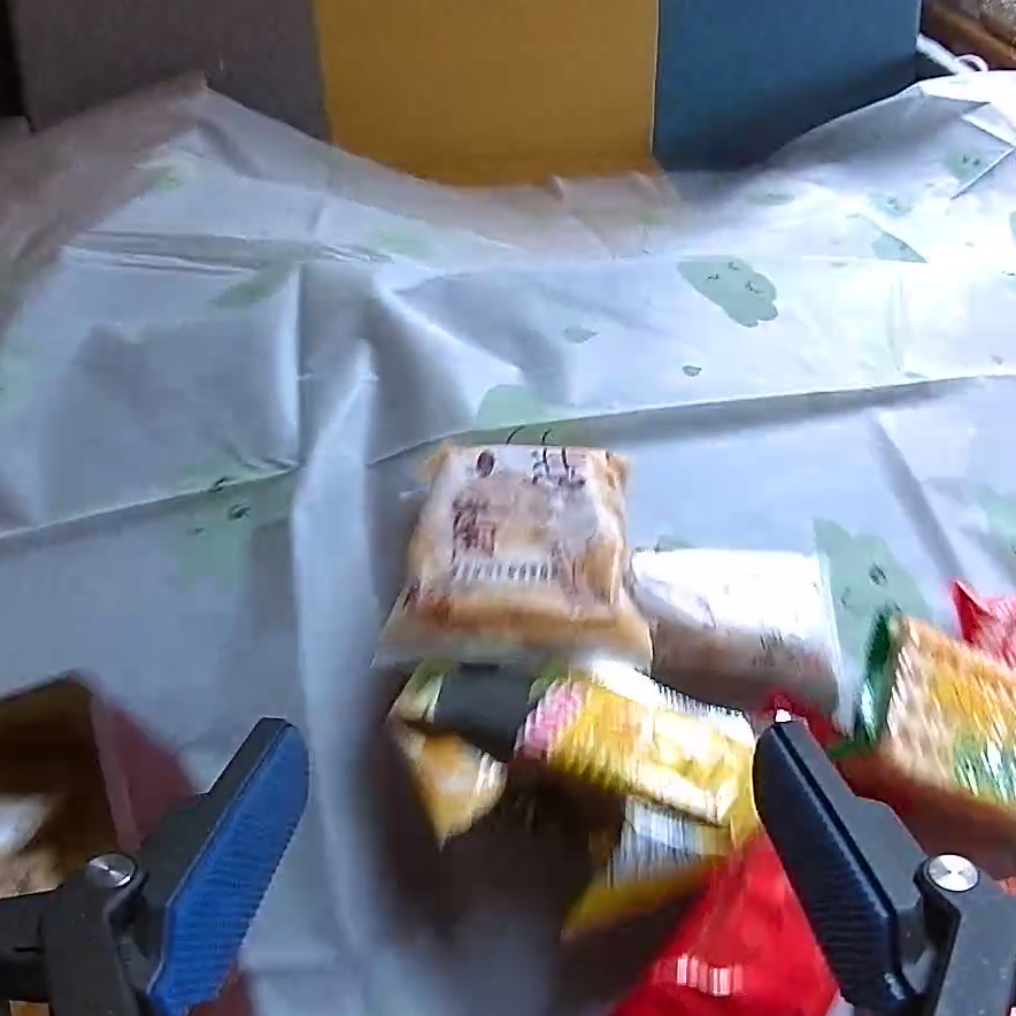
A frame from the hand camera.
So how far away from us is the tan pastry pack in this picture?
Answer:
About 202 mm
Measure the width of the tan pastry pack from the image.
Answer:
About 65 mm
